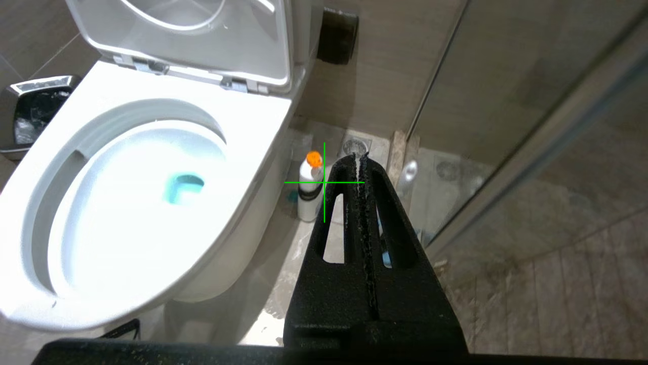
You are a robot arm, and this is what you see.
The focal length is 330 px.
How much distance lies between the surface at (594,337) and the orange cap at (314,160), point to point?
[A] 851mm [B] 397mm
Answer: [A] 851mm
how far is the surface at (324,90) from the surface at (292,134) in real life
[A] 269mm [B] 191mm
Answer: [B] 191mm
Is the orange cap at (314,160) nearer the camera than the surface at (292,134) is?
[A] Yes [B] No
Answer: [A] Yes
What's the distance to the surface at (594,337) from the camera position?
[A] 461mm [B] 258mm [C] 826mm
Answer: [C] 826mm
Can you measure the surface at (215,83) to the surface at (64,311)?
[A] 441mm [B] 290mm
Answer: [A] 441mm
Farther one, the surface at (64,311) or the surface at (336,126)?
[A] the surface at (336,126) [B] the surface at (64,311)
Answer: [A] the surface at (336,126)
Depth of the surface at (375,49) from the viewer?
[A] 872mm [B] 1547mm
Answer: [A] 872mm
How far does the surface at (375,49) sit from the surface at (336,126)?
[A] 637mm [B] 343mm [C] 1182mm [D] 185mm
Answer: [B] 343mm
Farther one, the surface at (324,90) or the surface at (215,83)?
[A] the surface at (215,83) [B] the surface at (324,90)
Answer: [B] the surface at (324,90)
